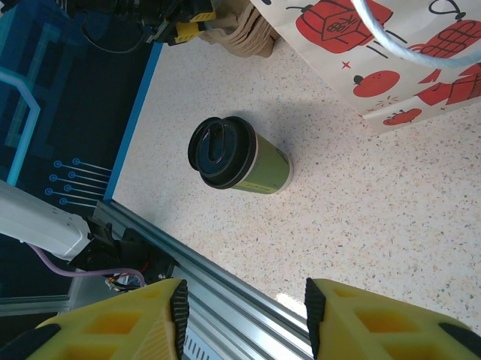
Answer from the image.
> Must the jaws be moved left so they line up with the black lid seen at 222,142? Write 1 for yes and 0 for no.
1
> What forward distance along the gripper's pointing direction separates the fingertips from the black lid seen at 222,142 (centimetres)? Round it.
It's 25 cm.
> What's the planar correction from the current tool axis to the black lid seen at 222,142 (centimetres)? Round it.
Shift 2 cm to the left and 4 cm down.
